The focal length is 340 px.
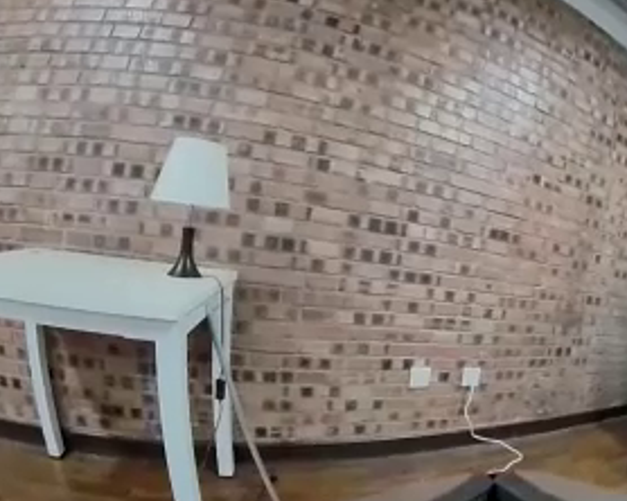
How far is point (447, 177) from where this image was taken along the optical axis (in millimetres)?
1265

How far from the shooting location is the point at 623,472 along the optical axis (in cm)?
87.0

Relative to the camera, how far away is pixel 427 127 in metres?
1.254

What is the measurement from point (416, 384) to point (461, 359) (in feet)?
0.744

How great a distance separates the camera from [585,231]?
4.279 ft

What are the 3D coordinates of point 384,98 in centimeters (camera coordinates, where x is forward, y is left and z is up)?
(124.1, -22.5, 56.7)

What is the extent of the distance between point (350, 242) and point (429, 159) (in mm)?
439

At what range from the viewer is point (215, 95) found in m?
1.220

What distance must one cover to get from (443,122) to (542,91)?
1.787 feet

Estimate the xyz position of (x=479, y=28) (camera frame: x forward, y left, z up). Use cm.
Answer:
(123.1, -59.1, 97.4)

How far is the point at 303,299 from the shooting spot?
1.267 meters

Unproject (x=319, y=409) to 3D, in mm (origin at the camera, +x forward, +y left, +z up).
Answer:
(1283, 12, -604)

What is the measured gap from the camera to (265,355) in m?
1.270

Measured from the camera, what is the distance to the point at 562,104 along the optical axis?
4.150 ft

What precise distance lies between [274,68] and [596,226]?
62.94 inches

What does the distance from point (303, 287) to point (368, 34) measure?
37.54 inches

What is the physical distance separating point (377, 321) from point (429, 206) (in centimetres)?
48.8

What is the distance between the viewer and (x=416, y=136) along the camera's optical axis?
4.109ft
